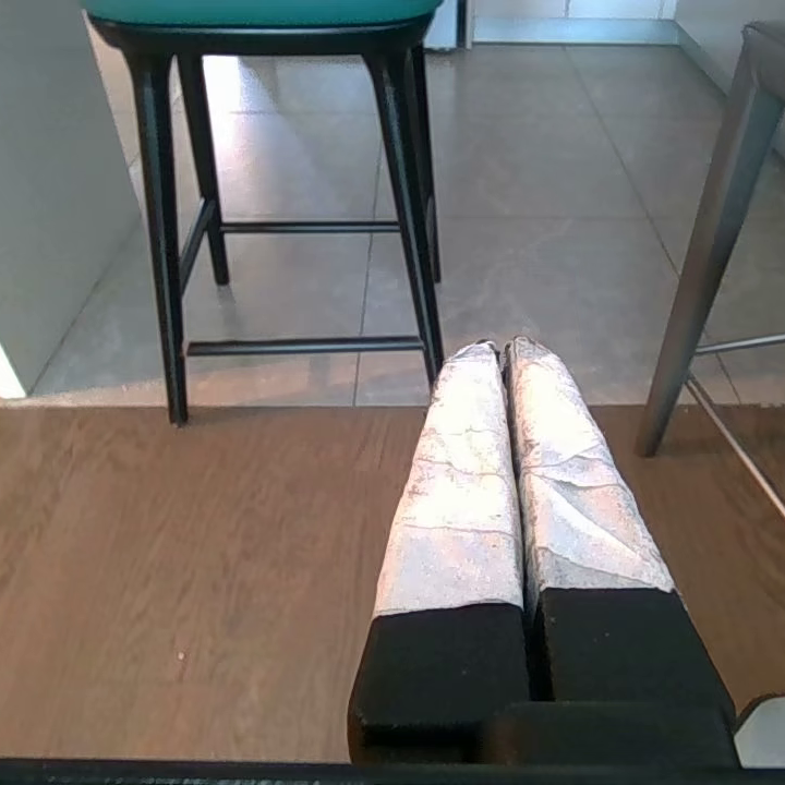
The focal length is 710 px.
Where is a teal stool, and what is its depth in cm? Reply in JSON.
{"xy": [394, 34], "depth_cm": 74.3}
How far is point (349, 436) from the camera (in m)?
1.069
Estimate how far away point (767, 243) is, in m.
1.473
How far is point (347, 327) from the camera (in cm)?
126.4
